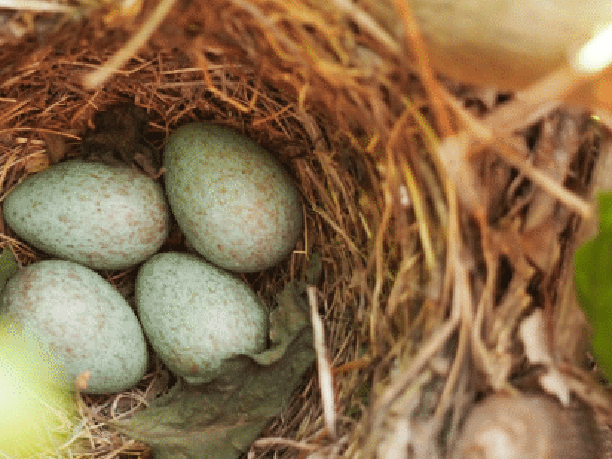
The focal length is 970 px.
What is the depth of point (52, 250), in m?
0.17
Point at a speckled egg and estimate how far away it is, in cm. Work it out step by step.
Pixel: (91, 214)
Edge pixels: (3, 204), (170, 223)
Apparent size = √((170 - 3)² + (223 - 204)²) = 168 px
Physical size ≈ 2.9 cm
Distance = focal length × physical size / apparent size = 970 × 2.9 / 168 = 16.7 cm
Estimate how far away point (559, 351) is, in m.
0.12
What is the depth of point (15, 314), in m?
0.16
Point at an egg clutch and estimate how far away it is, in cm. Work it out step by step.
Pixel: (134, 233)
Edge pixels: (12, 323), (294, 189)
Apparent size = √((294 - 12)² + (323 - 189)²) = 312 px
Physical size ≈ 5.3 cm
Distance = focal length × physical size / apparent size = 970 × 5.3 / 312 = 16.5 cm
